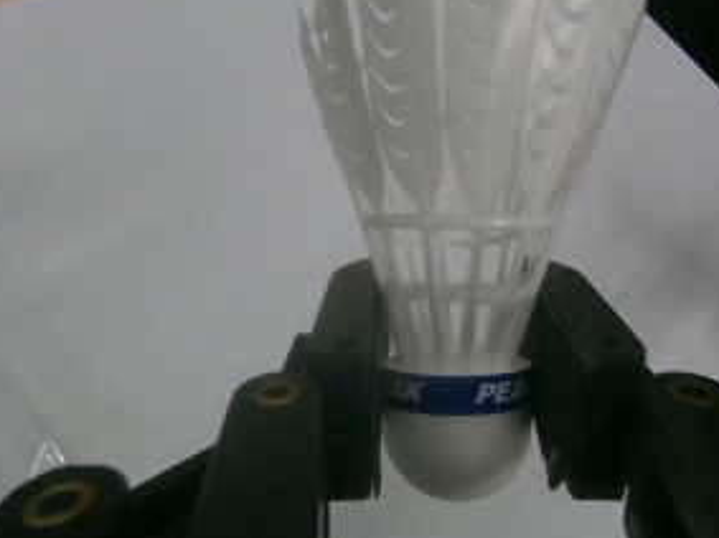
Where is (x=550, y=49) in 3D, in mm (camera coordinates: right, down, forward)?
(21, -25, 60)

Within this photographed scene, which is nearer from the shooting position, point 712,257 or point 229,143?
point 229,143

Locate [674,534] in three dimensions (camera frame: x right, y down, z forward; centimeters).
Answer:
(3.7, 3.2, 6.2)

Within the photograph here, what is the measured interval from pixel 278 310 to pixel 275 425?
247 mm

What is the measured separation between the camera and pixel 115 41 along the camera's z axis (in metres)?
0.344

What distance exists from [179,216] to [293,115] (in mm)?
100

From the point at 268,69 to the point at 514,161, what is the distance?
0.332 meters

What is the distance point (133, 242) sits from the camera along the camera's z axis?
0.997 feet

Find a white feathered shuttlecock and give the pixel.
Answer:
(458,222)

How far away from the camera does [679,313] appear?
377 millimetres

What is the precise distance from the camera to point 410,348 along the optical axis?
7.9 centimetres

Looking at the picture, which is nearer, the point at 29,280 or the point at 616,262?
the point at 29,280

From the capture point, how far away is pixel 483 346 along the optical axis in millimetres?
78

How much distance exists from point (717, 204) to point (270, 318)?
0.368m

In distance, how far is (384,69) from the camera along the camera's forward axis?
2.47 inches

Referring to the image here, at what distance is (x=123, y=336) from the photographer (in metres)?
0.286

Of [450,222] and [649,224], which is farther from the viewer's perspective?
[649,224]

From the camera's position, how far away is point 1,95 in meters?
0.314
